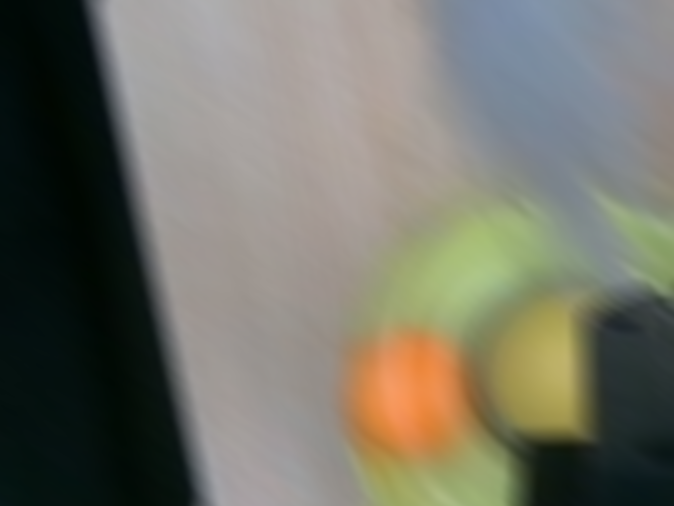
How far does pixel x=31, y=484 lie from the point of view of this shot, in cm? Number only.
31.0
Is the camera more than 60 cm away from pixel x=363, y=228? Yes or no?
No.
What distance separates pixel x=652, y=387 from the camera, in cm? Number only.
9.1
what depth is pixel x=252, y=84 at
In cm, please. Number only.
26.3
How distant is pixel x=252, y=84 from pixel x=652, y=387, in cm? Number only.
18.6
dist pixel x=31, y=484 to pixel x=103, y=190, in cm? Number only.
8.2
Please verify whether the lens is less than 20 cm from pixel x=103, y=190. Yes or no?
No.
